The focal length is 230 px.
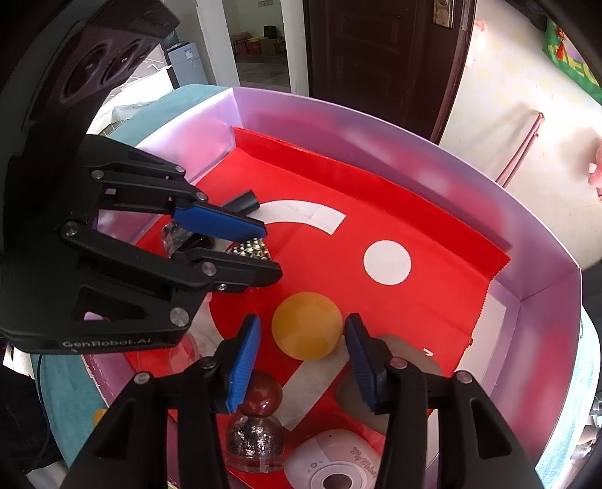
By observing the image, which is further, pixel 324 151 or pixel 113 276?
pixel 324 151

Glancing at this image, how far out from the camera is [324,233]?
15.9 centimetres

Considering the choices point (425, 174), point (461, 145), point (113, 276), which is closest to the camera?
point (113, 276)

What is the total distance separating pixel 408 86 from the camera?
55.7cm

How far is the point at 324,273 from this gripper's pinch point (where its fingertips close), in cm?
3.6

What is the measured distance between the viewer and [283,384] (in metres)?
0.118

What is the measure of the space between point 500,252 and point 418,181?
73 mm

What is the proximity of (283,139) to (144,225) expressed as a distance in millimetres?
147

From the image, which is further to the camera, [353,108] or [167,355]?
[353,108]

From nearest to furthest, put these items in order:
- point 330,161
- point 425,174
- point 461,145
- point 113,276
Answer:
point 113,276 → point 425,174 → point 330,161 → point 461,145

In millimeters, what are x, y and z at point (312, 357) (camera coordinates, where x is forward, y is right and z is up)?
(110, 6, -49)

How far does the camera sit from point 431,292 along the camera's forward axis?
130 millimetres

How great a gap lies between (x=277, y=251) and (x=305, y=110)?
0.105m

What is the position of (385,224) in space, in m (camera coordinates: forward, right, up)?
(0.154, 0.059, 0.026)

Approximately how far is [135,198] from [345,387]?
5.78 inches

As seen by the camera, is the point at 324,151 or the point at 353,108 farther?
the point at 353,108

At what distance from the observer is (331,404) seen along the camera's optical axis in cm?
10.9

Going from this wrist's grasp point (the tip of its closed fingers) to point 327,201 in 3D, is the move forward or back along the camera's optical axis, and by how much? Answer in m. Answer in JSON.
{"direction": "forward", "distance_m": 0.040}

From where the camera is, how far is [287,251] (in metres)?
0.156

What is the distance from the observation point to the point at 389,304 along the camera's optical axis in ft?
0.434

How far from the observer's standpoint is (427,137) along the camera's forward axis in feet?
2.088

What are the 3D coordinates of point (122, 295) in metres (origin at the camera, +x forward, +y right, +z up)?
(0.057, -0.058, -0.011)

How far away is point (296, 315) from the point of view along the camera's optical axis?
0.376ft

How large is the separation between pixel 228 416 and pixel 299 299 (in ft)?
0.274

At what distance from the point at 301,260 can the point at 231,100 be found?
163 millimetres

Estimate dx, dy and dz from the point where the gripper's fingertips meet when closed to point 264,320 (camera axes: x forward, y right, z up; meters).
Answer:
(0.006, -0.023, 0.000)

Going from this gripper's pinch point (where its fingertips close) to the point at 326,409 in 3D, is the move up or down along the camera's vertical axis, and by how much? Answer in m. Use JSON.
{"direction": "down", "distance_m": 0.046}
